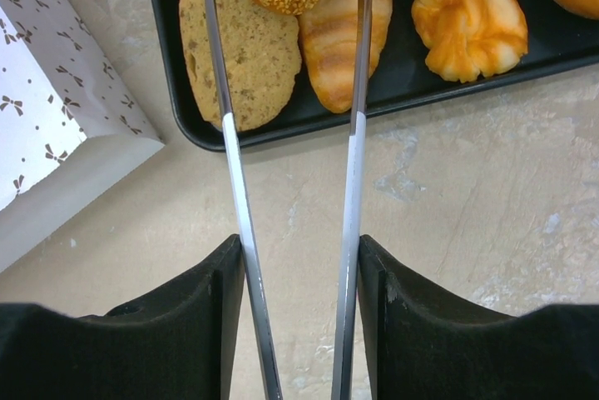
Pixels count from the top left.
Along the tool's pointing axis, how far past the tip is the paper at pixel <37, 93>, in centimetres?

10.8 cm

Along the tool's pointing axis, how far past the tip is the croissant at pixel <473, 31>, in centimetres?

15.7 cm

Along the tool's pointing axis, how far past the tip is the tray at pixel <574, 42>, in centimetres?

16.4 cm

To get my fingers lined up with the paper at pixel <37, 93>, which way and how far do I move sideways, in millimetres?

162 mm to the left

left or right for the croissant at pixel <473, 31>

right

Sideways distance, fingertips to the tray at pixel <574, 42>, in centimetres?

19.2 cm to the right

